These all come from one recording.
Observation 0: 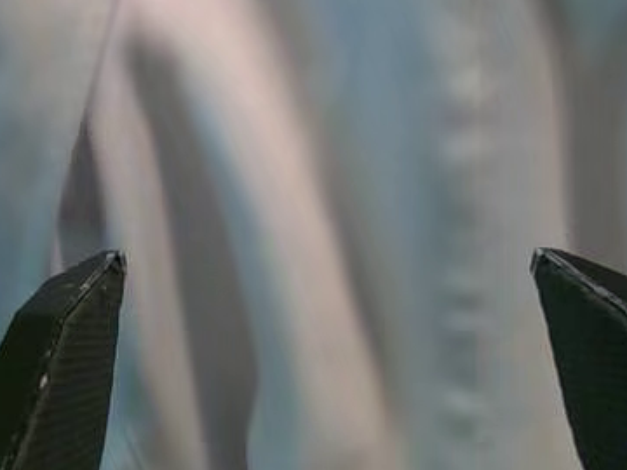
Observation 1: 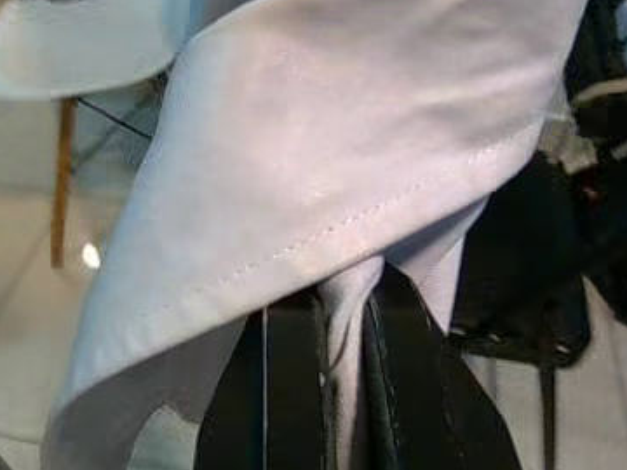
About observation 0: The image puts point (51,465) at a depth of 3.0 in.
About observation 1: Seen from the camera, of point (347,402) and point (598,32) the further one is point (598,32).
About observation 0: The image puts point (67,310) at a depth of 3.4 in.
